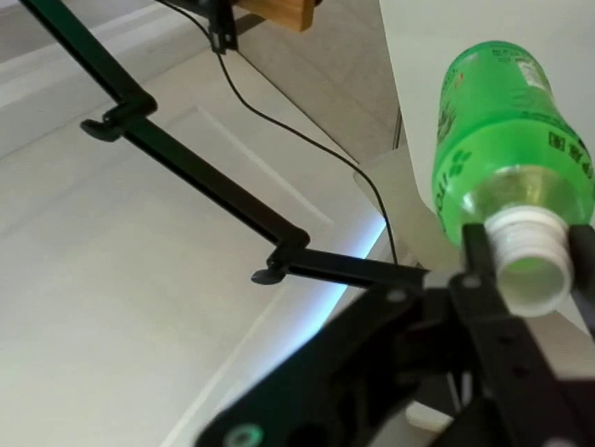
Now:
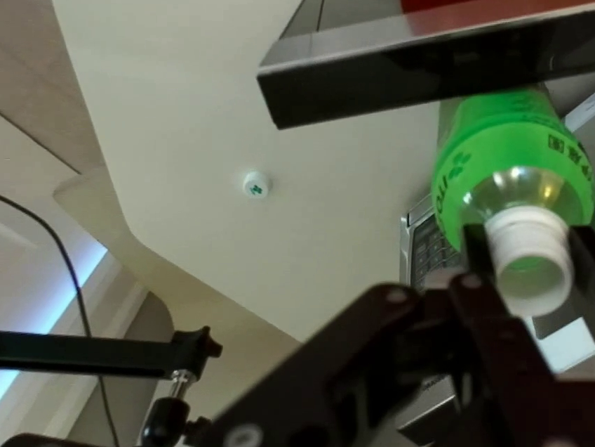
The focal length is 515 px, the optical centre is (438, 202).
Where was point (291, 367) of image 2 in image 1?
on the gripper
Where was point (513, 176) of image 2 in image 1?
moved
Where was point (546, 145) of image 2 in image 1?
moved
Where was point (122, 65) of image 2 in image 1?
[427, 47]
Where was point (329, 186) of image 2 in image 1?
out of view
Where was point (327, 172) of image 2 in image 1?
out of view
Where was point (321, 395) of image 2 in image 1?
on the gripper
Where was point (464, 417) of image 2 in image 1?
on the gripper
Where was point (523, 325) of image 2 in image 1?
on the gripper
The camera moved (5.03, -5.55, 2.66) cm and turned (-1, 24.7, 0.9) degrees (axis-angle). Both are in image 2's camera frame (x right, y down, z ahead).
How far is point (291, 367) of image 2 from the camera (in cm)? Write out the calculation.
Same point in image 1: it moves with the camera, so can't triangulate
Depth by eye ≈ 9.6 cm
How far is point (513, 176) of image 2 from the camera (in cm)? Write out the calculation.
Same point in image 1: it moved, so can't triangulate
Depth by eye ≈ 18.2 cm
